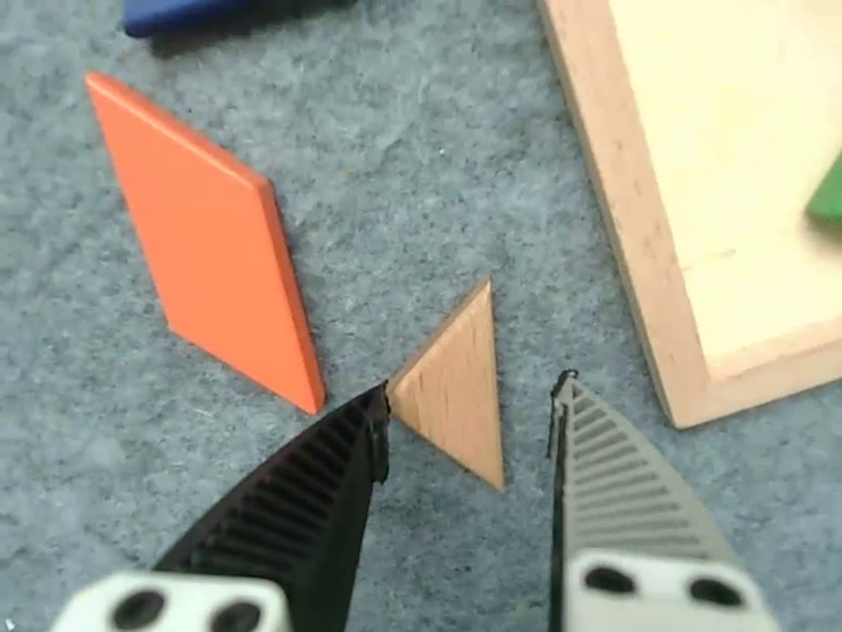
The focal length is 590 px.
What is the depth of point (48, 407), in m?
0.137
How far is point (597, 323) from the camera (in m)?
0.125
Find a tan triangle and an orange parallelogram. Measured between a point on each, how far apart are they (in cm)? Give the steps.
Tan triangle: at (442, 394), depth ≈ 11.9 cm
Orange parallelogram: at (205, 217), depth ≈ 11.0 cm
Gap across the image ≈ 5.5 cm
Depth gap = 11.9 − 11.0 = 0.9 cm
Distance = √(gap across the image² + depth gap²) = √(5.5² + 0.9²) = 5.6 cm
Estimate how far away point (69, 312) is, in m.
0.128
